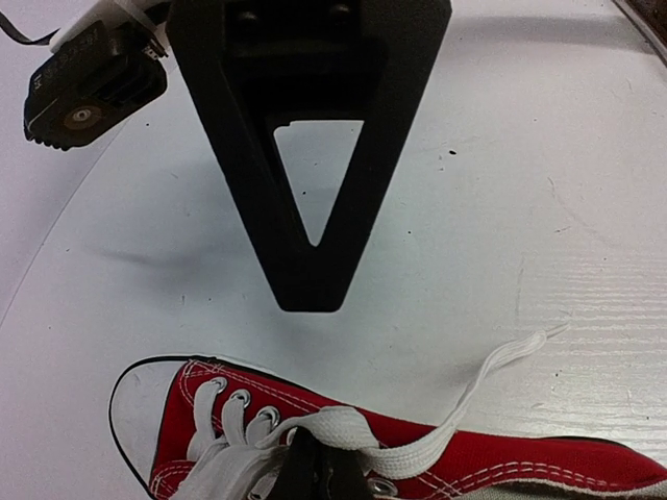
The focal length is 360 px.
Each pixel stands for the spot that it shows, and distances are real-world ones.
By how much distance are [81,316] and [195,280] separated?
5.36 inches

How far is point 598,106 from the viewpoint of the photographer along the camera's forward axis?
0.197 m

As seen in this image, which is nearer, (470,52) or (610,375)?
(610,375)

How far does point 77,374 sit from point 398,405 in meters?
0.248

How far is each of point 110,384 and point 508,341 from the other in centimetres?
25.3

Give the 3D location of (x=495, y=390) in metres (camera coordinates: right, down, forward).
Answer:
(0.075, 0.065, 0.135)

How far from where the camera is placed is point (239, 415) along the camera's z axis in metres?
0.114

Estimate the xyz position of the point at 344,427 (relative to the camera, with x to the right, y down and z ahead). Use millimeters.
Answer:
(5, 46, 80)

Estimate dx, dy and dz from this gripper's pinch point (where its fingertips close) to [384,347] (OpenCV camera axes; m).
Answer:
(0.028, -0.001, 0.072)

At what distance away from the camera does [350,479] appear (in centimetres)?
6.0

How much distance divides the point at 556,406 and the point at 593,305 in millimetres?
53

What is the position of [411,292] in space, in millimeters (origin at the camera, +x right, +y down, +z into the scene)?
(44, 25, 177)

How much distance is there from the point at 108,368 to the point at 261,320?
133mm

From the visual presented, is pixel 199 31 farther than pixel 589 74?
No

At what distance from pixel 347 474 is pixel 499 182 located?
18.6cm

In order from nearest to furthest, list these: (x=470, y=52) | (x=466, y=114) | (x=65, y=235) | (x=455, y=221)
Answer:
1. (x=455, y=221)
2. (x=466, y=114)
3. (x=470, y=52)
4. (x=65, y=235)

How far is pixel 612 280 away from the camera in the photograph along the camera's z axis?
137 mm

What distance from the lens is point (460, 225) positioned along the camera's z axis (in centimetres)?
18.8

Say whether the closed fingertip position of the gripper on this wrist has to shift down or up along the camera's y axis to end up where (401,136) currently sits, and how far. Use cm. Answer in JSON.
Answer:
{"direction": "up", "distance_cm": 7.5}

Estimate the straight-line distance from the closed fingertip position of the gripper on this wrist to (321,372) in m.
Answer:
0.076

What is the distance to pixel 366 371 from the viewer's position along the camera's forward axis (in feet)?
0.531

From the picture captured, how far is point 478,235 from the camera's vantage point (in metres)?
0.180

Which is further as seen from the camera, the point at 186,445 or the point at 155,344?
the point at 155,344

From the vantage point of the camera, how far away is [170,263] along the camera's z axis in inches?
10.06

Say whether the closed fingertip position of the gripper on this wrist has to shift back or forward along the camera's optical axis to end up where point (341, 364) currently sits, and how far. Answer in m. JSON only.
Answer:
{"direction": "forward", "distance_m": 0.074}

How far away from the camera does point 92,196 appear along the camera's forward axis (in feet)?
1.272

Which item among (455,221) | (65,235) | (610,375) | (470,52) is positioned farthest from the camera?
(65,235)
